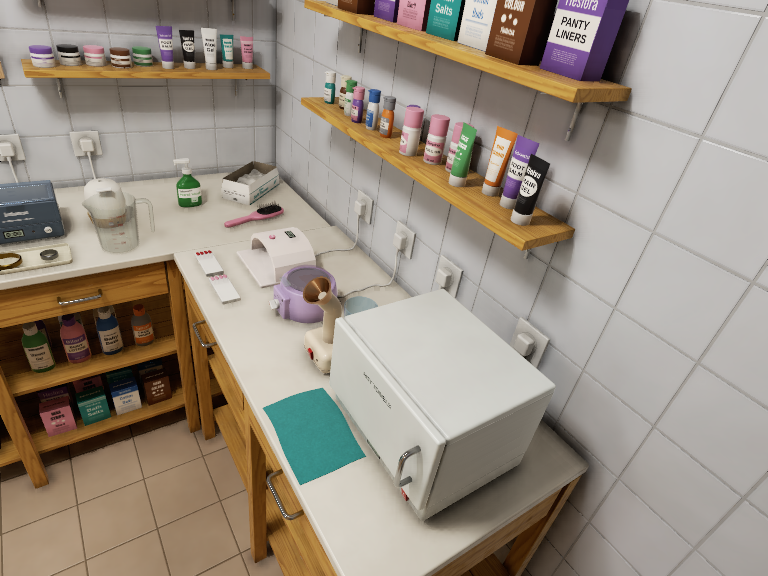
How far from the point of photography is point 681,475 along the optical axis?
82.7cm

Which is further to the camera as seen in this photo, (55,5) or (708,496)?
(55,5)

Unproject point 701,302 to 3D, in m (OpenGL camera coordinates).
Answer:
(0.490, -0.022, -0.739)

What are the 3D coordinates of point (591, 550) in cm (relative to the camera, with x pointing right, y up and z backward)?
(44.9, -56.8, -103.6)

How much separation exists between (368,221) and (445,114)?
46.7 cm

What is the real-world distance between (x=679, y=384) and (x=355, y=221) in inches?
41.40

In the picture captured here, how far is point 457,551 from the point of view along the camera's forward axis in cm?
80.3

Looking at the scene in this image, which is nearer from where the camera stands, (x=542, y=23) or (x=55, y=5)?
(x=542, y=23)

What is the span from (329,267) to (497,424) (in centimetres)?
82.7

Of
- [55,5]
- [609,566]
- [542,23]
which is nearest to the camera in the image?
[542,23]

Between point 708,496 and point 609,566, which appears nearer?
point 708,496

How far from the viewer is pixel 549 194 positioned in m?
0.93

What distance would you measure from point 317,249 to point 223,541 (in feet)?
3.31

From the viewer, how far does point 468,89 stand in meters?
1.04

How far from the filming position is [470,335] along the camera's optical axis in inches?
35.93

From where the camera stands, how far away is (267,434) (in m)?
0.95

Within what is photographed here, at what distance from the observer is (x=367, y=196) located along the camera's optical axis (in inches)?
57.93

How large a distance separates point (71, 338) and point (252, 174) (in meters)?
0.85

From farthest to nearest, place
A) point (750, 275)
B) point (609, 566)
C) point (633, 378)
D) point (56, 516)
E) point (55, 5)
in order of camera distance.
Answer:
1. point (56, 516)
2. point (55, 5)
3. point (609, 566)
4. point (633, 378)
5. point (750, 275)

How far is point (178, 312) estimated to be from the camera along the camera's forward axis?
1.56 metres

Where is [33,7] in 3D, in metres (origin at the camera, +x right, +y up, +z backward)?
(-1.006, 0.805, -1.374)

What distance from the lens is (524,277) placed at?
1.03 meters

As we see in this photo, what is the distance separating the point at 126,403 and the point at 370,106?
138.3 centimetres
